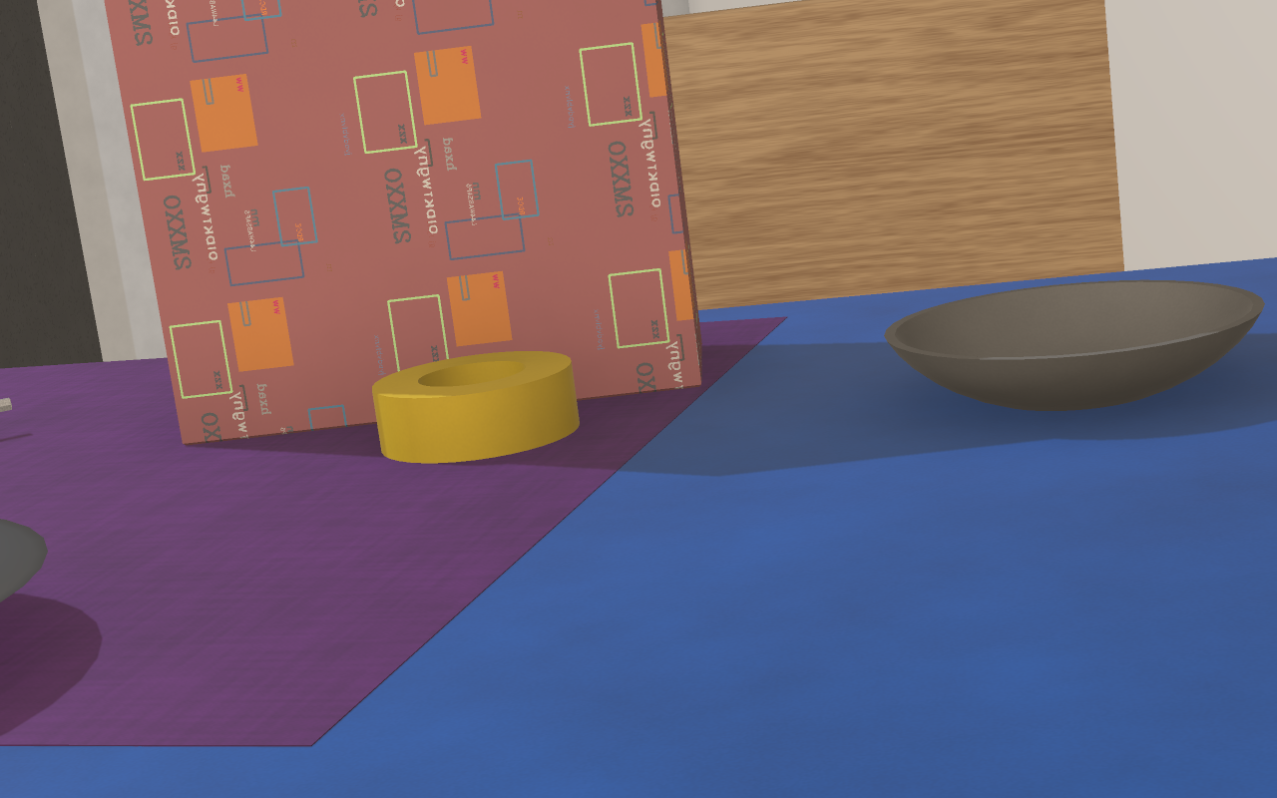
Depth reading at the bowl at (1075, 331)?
60.3 centimetres.

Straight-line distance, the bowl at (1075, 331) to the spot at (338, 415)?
22.7 centimetres.

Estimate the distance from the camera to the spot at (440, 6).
60.9 centimetres.

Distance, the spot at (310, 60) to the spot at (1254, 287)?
31.7 centimetres.

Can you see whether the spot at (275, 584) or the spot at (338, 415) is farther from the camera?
The spot at (338, 415).

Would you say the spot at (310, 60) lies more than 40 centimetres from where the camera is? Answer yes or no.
Yes.

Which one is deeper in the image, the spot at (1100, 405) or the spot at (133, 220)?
The spot at (133, 220).

